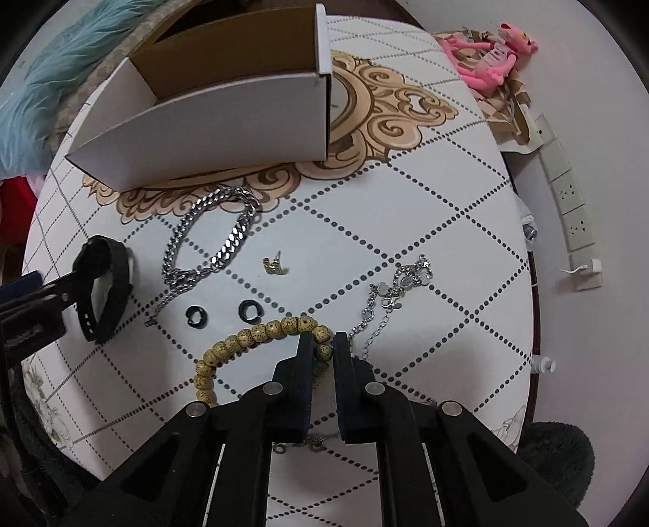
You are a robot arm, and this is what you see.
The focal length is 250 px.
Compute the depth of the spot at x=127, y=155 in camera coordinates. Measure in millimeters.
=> about 124 mm
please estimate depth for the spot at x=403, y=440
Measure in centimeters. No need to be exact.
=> about 5 cm
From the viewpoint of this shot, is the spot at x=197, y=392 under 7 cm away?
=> no
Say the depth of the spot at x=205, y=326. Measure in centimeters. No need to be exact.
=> about 15 cm
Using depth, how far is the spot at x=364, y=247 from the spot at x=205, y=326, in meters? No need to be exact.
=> about 0.11 m
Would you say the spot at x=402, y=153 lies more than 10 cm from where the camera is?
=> yes
